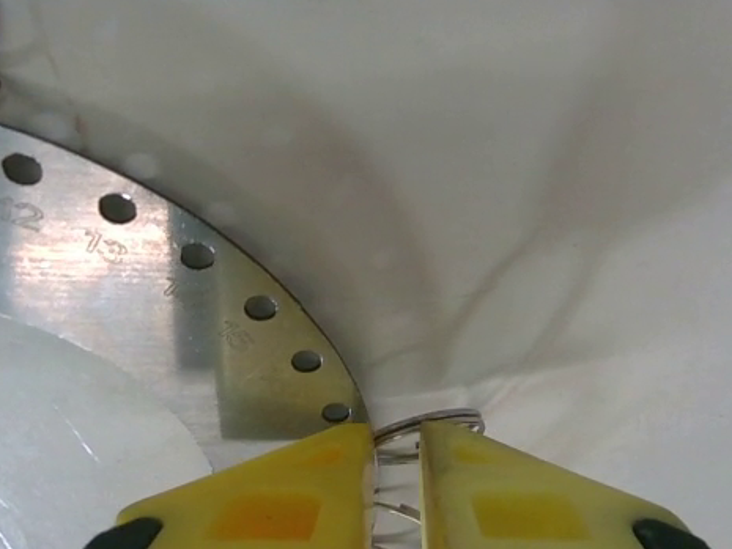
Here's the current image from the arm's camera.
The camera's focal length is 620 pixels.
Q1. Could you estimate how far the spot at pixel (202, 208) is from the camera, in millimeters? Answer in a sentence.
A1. The spot at pixel (202, 208) appears at a camera distance of 83 mm.

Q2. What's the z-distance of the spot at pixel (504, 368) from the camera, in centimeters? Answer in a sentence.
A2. The depth of the spot at pixel (504, 368) is 10.2 cm.

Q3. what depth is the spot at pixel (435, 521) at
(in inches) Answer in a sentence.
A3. The estimated depth of the spot at pixel (435, 521) from the camera is 2.9 in.

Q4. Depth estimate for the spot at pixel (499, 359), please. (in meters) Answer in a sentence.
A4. The estimated depth of the spot at pixel (499, 359) from the camera is 0.101 m.

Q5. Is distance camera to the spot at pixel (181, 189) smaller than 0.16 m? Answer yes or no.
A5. yes

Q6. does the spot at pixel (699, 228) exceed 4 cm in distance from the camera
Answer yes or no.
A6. yes

